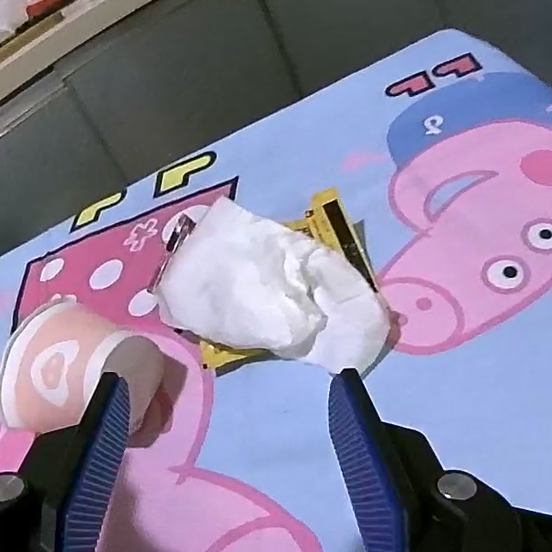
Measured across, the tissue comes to 0.063 m.
